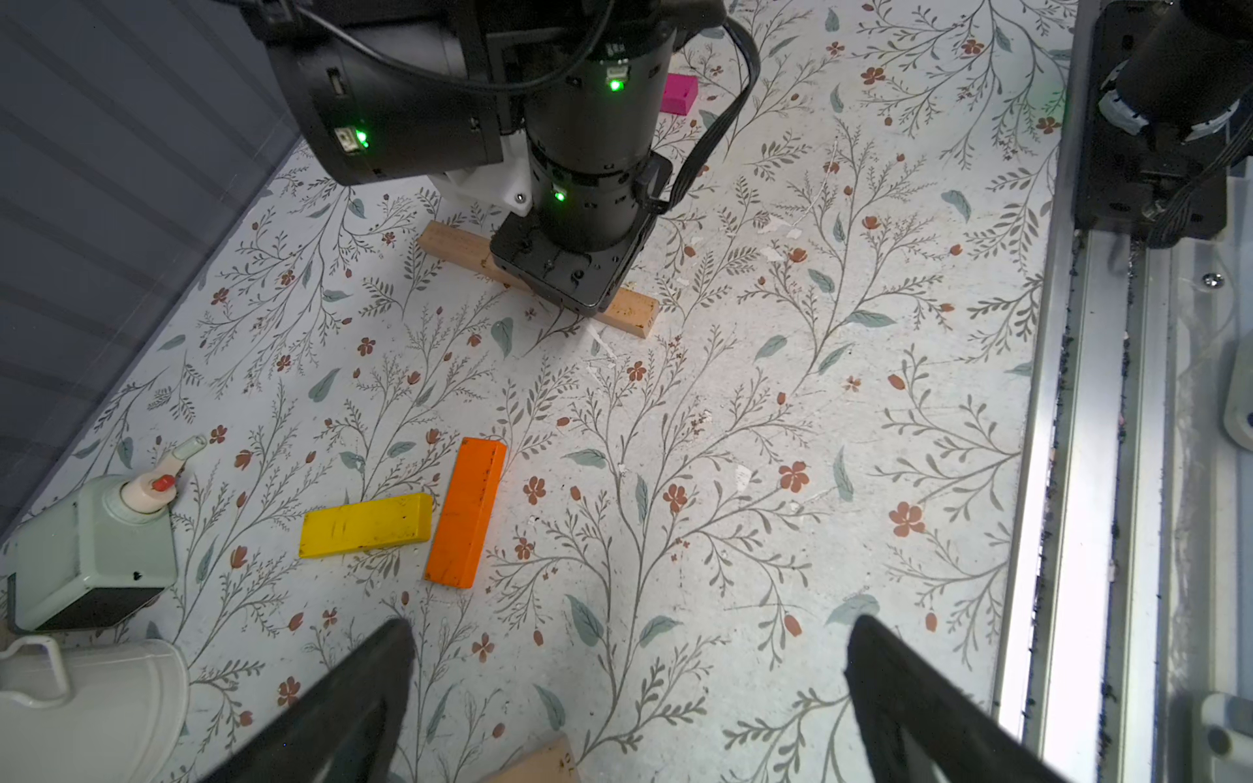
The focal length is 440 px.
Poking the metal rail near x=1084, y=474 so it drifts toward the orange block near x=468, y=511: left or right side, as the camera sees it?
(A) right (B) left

A

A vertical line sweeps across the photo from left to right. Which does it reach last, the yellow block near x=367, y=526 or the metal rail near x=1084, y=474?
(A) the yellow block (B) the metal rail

B

